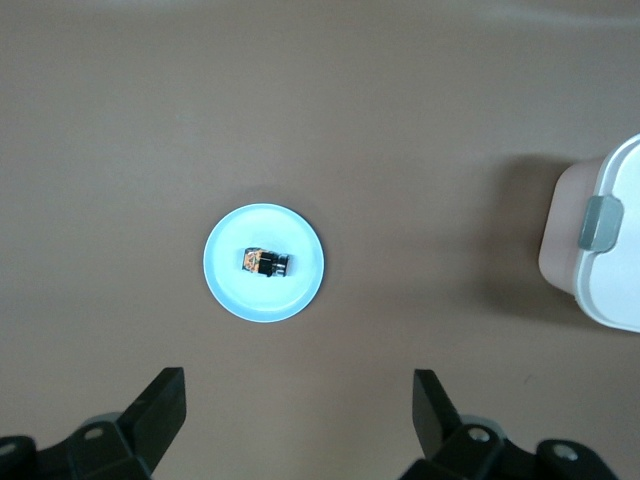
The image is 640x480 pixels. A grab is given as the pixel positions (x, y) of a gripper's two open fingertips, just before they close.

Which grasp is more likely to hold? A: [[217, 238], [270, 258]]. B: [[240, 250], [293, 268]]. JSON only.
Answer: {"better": "B", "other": "finger_hits_object"}

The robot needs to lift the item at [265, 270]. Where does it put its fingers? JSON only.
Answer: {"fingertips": [[263, 278], [270, 244]]}

